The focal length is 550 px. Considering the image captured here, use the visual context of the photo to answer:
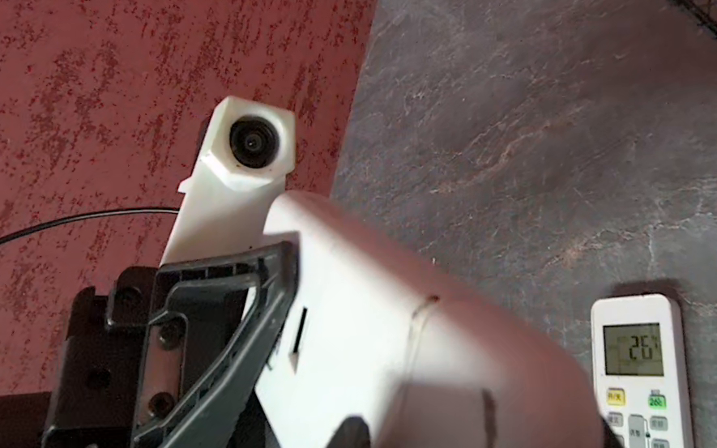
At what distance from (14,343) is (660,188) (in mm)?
616

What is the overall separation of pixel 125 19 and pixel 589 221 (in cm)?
55.7

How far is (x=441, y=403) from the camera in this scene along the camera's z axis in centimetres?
8.8

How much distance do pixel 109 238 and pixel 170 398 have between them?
1.703ft

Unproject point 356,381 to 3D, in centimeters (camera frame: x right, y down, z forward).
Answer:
(0.1, 2.8, 11.4)

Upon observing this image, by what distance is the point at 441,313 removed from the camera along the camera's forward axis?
0.316 feet

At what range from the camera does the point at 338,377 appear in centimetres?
12.2

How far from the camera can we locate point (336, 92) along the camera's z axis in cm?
78.9

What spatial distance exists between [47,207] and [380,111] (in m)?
0.36

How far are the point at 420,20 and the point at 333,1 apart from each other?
200 mm

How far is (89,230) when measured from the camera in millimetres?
658

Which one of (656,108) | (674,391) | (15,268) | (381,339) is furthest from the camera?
(15,268)

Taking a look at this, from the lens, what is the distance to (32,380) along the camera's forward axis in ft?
2.11

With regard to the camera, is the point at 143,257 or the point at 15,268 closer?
the point at 15,268

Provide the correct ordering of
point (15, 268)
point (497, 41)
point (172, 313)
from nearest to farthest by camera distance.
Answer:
1. point (172, 313)
2. point (497, 41)
3. point (15, 268)

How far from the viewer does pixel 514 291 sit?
16.47 inches

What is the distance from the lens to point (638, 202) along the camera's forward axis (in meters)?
0.34

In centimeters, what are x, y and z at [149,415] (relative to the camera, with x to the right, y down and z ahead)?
(-5.9, 5.1, 19.0)

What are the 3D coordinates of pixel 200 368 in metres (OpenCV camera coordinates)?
(-0.047, 0.041, 0.196)

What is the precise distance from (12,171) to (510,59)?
504 mm

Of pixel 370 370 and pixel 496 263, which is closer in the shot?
pixel 370 370

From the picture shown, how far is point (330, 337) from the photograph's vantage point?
0.426 feet

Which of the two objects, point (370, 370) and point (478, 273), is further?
point (478, 273)
